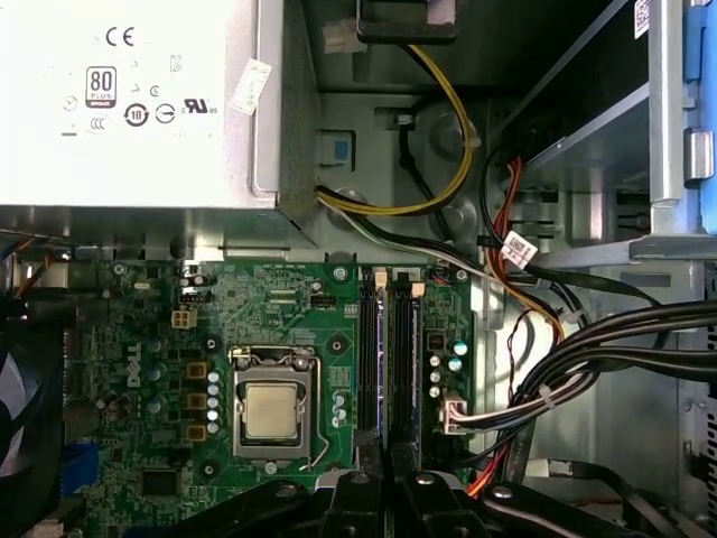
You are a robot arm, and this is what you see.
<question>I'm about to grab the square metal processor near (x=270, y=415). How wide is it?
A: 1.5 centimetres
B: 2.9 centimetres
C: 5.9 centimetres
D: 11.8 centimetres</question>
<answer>B: 2.9 centimetres</answer>
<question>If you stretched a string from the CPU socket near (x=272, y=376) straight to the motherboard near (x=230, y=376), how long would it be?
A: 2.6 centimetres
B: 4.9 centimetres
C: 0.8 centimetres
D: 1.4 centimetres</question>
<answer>A: 2.6 centimetres</answer>
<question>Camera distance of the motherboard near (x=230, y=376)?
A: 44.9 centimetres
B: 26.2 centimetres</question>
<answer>B: 26.2 centimetres</answer>
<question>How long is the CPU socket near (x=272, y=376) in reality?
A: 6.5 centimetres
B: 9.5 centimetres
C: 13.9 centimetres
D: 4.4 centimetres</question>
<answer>A: 6.5 centimetres</answer>
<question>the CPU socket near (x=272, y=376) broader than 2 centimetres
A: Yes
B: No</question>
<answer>A: Yes</answer>
